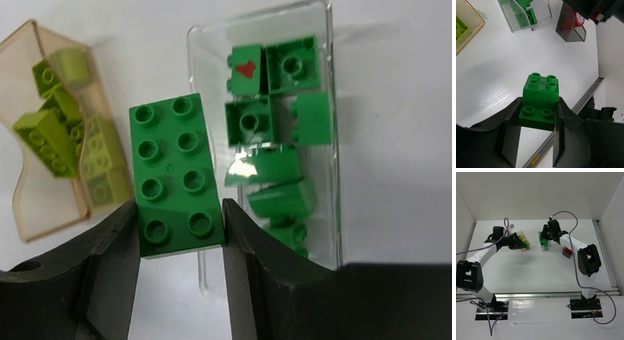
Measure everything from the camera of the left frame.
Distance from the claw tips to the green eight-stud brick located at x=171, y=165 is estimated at 2.1 cm.
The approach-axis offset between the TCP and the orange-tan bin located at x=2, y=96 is 15.5 cm.
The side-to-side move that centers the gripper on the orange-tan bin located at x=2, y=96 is 16.7 cm to the left.
